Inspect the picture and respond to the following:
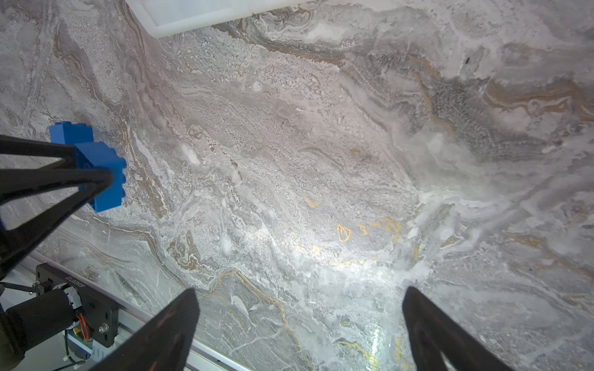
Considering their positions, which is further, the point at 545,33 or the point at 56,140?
the point at 56,140

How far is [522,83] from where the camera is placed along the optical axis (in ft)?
0.507

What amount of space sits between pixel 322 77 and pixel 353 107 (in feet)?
0.134

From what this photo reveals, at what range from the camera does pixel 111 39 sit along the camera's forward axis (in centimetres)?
27.9

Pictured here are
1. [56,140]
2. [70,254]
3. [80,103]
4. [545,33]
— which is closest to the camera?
[545,33]

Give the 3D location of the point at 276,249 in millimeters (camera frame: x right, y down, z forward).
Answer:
(-25, 70, 230)

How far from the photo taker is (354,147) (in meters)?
0.195

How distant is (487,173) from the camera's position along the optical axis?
0.166 metres

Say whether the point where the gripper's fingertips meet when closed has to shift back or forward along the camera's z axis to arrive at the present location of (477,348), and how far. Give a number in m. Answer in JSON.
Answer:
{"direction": "back", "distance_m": 0.033}

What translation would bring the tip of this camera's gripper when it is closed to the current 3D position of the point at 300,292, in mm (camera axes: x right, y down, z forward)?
(3, 62, 131)

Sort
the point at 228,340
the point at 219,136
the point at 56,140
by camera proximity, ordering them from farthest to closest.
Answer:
the point at 56,140
the point at 228,340
the point at 219,136

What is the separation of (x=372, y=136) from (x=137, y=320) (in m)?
0.407

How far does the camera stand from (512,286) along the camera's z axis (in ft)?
0.548

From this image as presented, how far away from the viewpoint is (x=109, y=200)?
0.186 meters

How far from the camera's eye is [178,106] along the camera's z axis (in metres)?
0.254

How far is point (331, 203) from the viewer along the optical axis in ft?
0.677

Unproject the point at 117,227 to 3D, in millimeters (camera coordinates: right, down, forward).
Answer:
(-269, 65, 308)

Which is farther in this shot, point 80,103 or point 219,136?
point 80,103

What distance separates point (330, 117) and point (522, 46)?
0.481 ft

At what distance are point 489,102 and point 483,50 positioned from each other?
0.037 m

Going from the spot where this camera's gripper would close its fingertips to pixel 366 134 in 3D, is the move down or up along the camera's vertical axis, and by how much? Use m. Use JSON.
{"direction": "up", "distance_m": 0.090}

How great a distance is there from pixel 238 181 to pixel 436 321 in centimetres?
20.7

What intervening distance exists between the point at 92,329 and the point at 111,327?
0.047 m

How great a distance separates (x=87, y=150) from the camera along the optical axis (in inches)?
6.76

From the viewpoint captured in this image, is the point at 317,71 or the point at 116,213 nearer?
the point at 317,71

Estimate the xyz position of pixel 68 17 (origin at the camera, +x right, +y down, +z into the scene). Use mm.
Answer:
(-333, -221, 301)

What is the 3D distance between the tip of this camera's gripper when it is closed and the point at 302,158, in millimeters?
137
